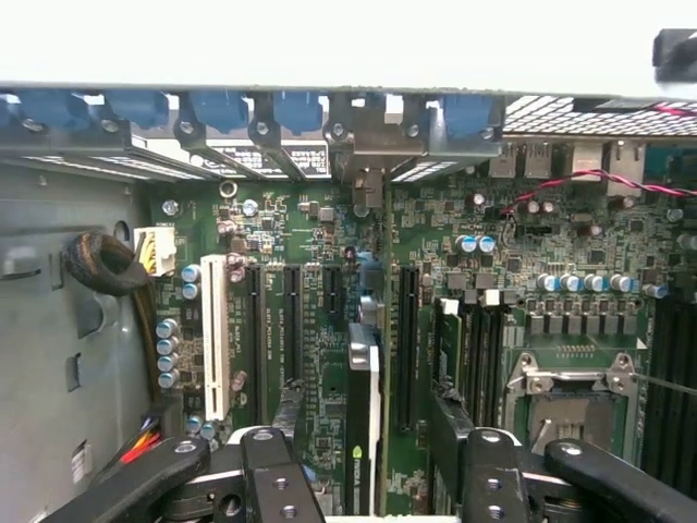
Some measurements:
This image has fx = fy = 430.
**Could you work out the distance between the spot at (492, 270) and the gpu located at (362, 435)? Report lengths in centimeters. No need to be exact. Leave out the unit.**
12

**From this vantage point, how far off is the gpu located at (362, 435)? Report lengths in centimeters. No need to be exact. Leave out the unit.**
17

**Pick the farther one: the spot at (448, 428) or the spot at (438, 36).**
spot at (448, 428)

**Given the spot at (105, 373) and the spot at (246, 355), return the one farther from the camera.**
spot at (246, 355)

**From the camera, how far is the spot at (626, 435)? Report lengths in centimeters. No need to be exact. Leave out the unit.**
25

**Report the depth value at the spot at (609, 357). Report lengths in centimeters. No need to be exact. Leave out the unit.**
24

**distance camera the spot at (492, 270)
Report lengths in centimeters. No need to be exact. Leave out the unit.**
23

